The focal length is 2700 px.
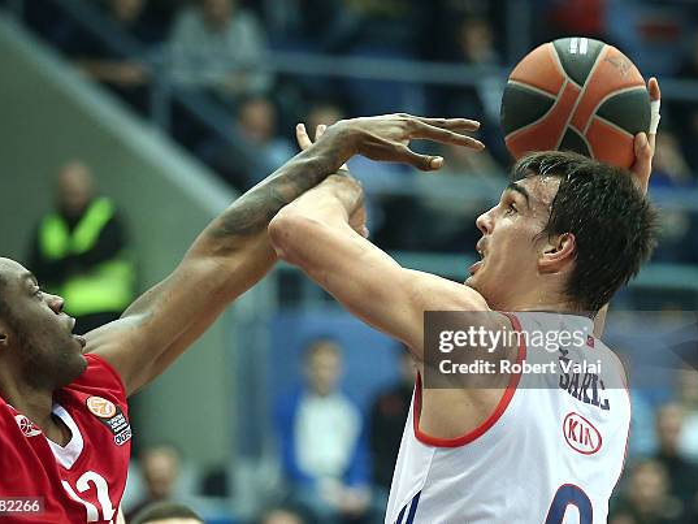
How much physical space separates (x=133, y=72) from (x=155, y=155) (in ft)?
3.61

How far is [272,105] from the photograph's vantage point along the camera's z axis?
1985 cm

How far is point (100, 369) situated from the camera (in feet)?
26.2

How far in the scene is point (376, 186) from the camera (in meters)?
18.9

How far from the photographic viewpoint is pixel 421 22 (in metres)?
23.0

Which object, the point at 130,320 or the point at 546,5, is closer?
the point at 130,320

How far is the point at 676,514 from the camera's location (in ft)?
55.9

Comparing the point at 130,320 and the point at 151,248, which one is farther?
the point at 151,248

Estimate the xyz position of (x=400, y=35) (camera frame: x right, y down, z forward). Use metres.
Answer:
(0.44, -1.92, 22.88)

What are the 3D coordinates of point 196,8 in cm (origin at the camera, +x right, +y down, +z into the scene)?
(-116, -194, 2061)

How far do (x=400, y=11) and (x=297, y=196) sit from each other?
15.3 metres

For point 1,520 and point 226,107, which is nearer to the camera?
point 1,520

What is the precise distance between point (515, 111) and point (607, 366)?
136 cm

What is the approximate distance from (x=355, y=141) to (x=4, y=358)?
1180mm

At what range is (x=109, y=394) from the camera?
794 cm

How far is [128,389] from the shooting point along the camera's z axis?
823cm

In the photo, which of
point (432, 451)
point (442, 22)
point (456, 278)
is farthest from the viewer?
point (442, 22)

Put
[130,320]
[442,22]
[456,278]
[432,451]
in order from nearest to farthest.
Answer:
[432,451] < [130,320] < [456,278] < [442,22]

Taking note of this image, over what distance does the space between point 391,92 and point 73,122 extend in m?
3.83

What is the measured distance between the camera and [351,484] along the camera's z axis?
1648cm

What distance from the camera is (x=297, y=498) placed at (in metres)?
16.0

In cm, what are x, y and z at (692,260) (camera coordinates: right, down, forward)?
(263, -1, 2067)

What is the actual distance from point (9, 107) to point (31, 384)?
11.9 metres
